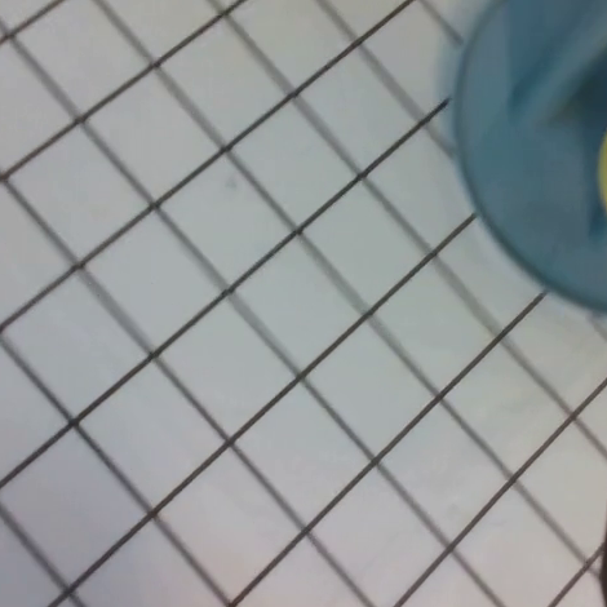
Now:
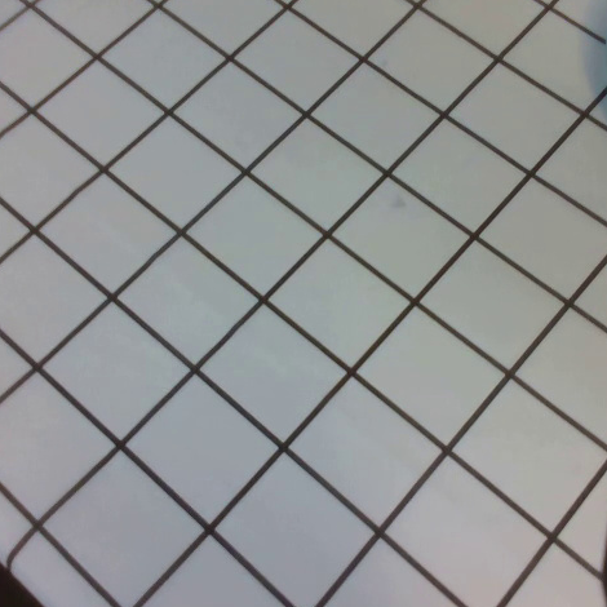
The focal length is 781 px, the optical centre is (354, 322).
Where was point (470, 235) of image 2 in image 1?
[294, 229]
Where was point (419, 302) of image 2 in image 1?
[232, 292]
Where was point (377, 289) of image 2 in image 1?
[191, 273]
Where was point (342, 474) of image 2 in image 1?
[127, 453]
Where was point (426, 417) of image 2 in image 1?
[217, 408]
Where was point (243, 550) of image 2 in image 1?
[18, 515]
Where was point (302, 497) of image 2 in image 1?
[84, 471]
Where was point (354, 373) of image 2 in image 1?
[155, 357]
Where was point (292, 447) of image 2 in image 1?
[82, 423]
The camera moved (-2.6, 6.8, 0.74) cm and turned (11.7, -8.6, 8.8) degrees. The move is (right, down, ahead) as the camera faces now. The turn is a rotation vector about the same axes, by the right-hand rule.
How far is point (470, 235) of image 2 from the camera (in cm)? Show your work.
In image 1: (294, 229)
Lens distortion: small
Corrected for the turn = (294, 229) rotated by (-11.7, 8.6, -8.8) degrees = (410, 390)
Disparity in y = 390 − 235 = 155 px
Pixels from centre = 390 − 322 = 68 px
Depth = (focal length × move down − pixels from centre × move ahead) ÷ disparity = (781 × 6.8 − 68 × 0.74) ÷ 155 = (5310.8 − 50.32) ÷ 155 = 5260.48 ÷ 155 = 33.9 cm
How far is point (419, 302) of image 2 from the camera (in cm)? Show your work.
In image 1: (232, 292)
Lens distortion: small
Corrected for the turn = (232, 292) rotated by (-11.7, 8.6, -8.8) degrees = (358, 462)
Disparity in y = 462 − 302 = 160 px
Pixels from centre = 462 − 322 = 140 px
Depth = (focal length × move down − pixels from centre × move ahead) ÷ disparity = (781 × 6.8 − 140 × 0.74) ÷ 160 = (5310.8 − 103.6) ÷ 160 = 5207.2 ÷ 160 = 32.5 cm
